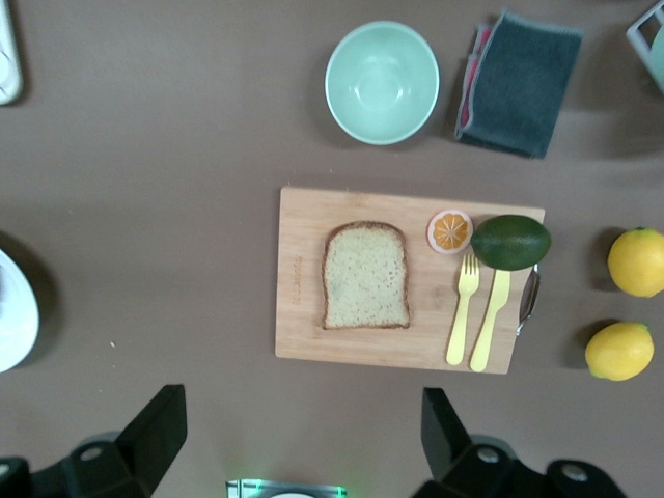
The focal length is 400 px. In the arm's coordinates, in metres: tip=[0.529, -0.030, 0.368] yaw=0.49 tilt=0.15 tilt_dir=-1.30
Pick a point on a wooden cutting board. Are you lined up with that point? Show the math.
Wooden cutting board: pixel (312, 213)
Where the gripper would land: (332, 224)
Offset right in the image ≈ -0.025 m
Offset up in the image ≈ 0.015 m
Image right, in the arm's axes = (cos(yaw), sin(yaw)) = (cos(0.49), sin(0.49)) = (0.882, 0.471)
Image up, in the arm's axes = (-sin(yaw), cos(yaw)) = (-0.471, 0.882)
Move = offset right * image right + offset up * image up = -0.025 * (0.882, 0.471) + 0.015 * (-0.471, 0.882) = (-0.029, 0.001) m
New position = tip + move = (0.529, -0.030) + (-0.029, 0.001) = (0.500, -0.029) m
Length of the move = sqrt((-0.029)^2 + 0.001^2) = 0.029 m
Lined up (within 0.02 m)? 0.029 >= 0.02, so no
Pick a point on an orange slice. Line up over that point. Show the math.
Orange slice: pixel (450, 227)
Where the gripper would land: (332, 224)
Offset right in the image ≈ 0.148 m
Offset up in the image ≈ -0.004 m
Image right, in the arm's axes = (cos(yaw), sin(yaw)) = (cos(0.49), sin(0.49)) = (0.882, 0.471)
Image up, in the arm's axes = (-sin(yaw), cos(yaw)) = (-0.471, 0.882)
Move = offset right * image right + offset up * image up = 0.148 * (0.882, 0.471) + (-0.004) * (-0.471, 0.882) = (0.132, 0.066) m
New position = tip + move = (0.529, -0.030) + (0.132, 0.066) = (0.661, 0.036) m
Length of the move = sqrt(0.132^2 + 0.066^2) = 0.148 m
Already lined up (within 0.02 m)? 0.148 >= 0.02, so no
